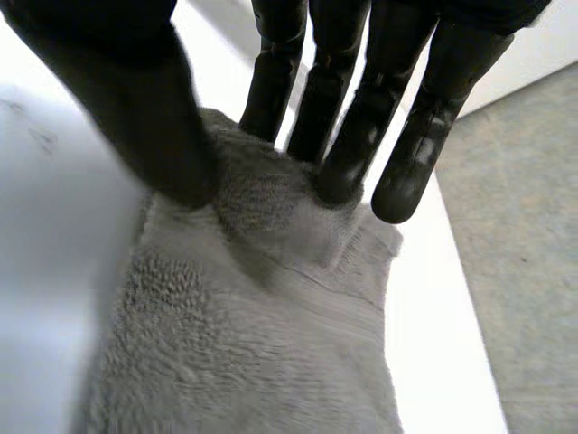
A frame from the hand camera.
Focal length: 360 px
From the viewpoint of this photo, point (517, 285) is 59.9 cm away.
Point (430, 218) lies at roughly 61.3 cm from the camera.
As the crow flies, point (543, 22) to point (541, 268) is 44.1 cm.
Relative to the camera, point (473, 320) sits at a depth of 59.5 cm.
